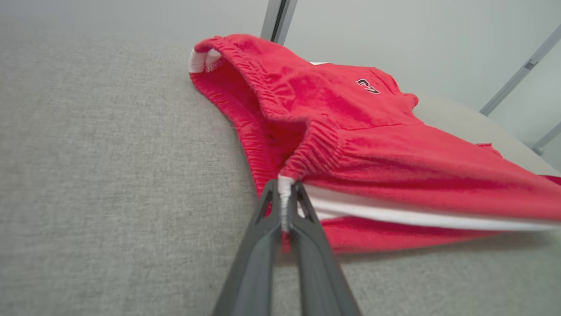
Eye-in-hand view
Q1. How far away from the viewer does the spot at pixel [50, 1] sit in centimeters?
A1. 48.7 cm

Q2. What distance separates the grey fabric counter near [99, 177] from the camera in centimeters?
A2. 12.8 cm

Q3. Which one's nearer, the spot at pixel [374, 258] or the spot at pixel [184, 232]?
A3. the spot at pixel [184, 232]

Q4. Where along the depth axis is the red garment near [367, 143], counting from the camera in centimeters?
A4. 12.7 cm

